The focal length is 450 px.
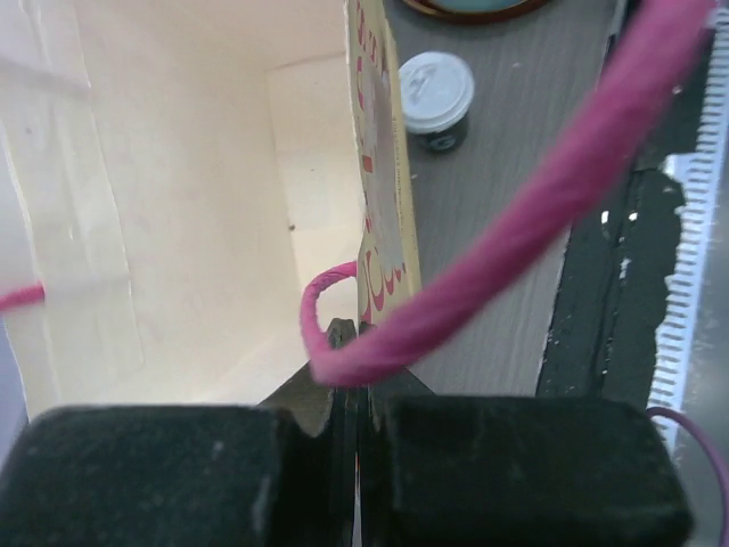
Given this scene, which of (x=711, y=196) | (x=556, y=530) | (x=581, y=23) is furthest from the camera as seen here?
(x=581, y=23)

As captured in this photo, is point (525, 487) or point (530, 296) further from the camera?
point (530, 296)

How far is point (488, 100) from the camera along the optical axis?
552 millimetres

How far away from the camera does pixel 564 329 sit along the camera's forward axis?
1.550 ft

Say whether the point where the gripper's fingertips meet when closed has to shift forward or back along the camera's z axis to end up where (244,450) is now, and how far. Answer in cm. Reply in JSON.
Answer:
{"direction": "back", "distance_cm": 11.7}

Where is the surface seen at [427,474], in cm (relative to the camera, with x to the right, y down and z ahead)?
(0.4, 1.4, 3.1)

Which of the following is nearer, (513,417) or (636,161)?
(513,417)

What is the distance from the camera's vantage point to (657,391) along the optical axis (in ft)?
1.421

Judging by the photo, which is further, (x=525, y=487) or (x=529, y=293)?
(x=529, y=293)

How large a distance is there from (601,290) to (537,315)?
70mm

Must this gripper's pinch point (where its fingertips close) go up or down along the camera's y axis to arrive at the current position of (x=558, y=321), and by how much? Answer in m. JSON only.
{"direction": "down", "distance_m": 0.031}

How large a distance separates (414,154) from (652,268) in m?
0.297

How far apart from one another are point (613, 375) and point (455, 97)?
1.061 feet

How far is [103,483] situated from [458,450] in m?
0.025

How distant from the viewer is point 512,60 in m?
0.553

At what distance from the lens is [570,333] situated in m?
0.470

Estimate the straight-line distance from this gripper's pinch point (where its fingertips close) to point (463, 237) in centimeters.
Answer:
40.0

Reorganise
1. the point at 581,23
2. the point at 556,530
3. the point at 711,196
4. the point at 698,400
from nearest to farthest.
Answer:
the point at 556,530, the point at 698,400, the point at 711,196, the point at 581,23

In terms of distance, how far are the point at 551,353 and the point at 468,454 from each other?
0.483 m

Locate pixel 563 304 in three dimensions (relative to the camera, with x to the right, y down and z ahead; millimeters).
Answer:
(212, 31, 478)

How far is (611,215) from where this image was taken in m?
0.480

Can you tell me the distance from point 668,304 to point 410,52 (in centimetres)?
43.8

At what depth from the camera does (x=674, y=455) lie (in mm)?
418

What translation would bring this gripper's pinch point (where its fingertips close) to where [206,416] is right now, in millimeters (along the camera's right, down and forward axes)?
(-9, -7, -115)

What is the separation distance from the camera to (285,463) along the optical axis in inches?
1.40

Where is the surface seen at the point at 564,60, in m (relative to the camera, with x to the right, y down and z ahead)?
(0.239, -0.258, 0.532)

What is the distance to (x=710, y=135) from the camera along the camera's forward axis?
1.526 feet
